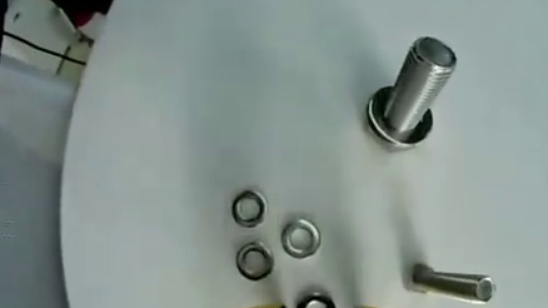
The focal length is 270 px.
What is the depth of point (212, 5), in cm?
18.1
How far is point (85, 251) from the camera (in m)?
0.133
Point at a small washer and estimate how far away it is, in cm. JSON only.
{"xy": [300, 234], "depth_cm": 13.4}
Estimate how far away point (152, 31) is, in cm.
17.7
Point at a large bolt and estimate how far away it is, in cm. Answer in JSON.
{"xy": [397, 113], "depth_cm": 11.7}
